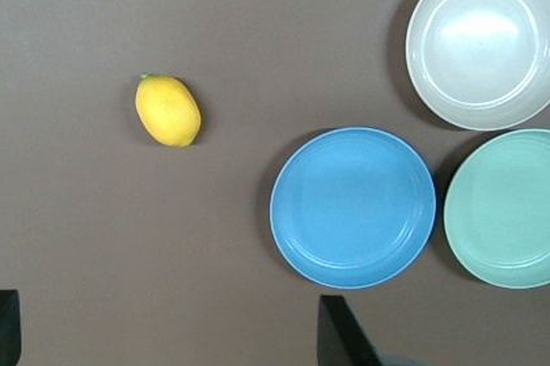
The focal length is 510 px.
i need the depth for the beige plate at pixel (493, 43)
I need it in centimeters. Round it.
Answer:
59
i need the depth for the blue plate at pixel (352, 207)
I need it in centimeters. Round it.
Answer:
62
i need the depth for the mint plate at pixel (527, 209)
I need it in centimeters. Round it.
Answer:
62
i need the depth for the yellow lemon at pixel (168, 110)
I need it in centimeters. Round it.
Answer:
55
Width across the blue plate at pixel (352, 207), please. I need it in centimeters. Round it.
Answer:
20
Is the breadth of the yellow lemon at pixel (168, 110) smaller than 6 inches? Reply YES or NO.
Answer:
YES
